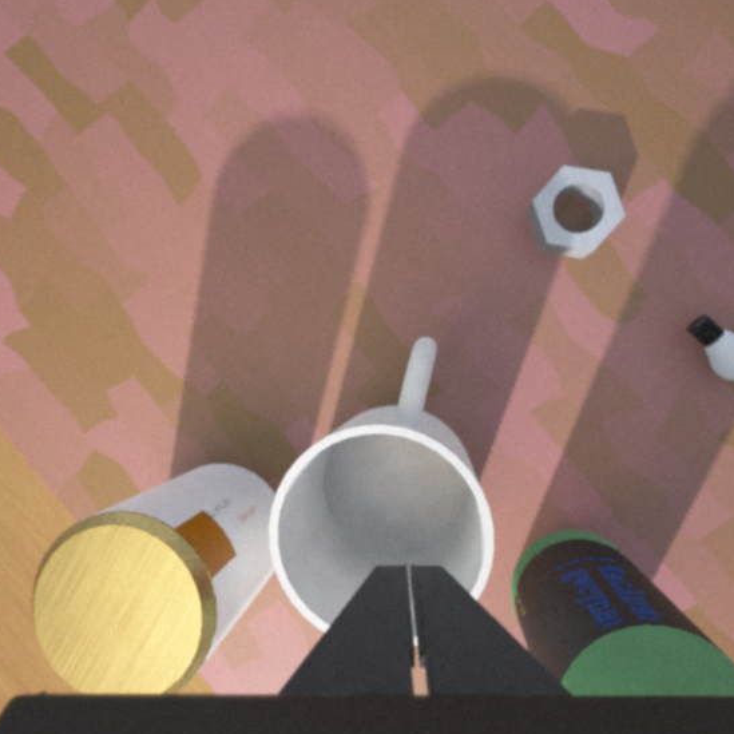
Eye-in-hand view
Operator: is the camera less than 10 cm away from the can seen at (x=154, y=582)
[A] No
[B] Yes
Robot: A
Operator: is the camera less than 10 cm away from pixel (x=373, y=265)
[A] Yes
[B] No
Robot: B
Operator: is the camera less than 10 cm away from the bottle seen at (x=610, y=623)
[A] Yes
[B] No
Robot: B
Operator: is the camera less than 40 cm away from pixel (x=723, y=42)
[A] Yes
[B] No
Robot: A
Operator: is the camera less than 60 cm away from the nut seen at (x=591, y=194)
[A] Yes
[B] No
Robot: A
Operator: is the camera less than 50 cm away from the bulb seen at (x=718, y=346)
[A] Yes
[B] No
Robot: A
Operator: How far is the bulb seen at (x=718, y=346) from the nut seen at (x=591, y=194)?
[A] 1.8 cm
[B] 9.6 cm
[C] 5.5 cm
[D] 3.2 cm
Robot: B
